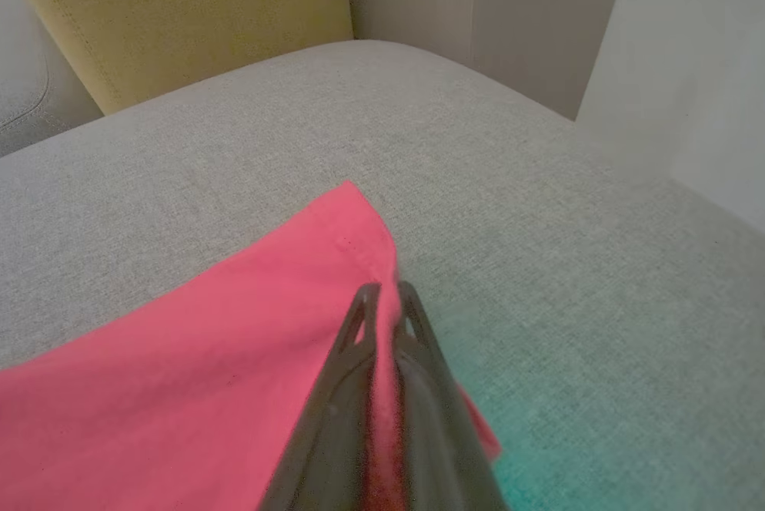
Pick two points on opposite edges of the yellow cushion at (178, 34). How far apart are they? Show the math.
Real span ~ 30.3 cm
Endpoints: (51, 34), (351, 34)
Apparent span = 351 - 51 = 300 px
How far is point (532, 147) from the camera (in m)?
0.209
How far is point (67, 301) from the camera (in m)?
0.158
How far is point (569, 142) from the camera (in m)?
0.210
